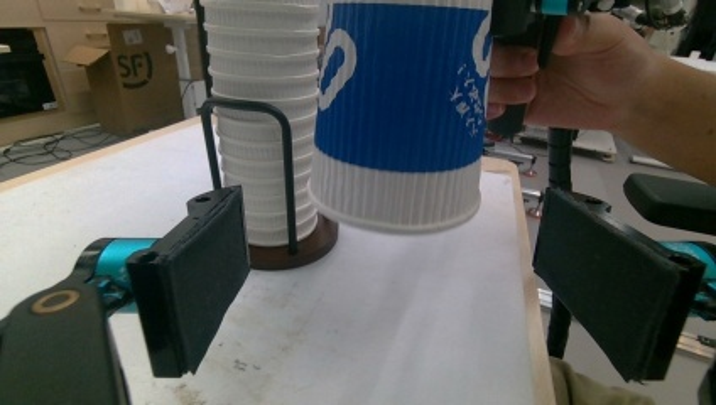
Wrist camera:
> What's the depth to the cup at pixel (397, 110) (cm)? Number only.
11.5
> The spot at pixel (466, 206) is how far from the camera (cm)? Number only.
13.2
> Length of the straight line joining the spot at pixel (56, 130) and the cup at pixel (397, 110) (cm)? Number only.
287.6
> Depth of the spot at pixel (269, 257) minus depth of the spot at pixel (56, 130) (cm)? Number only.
-196.4
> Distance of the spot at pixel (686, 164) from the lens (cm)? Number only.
26.3
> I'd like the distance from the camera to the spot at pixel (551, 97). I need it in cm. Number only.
23.8
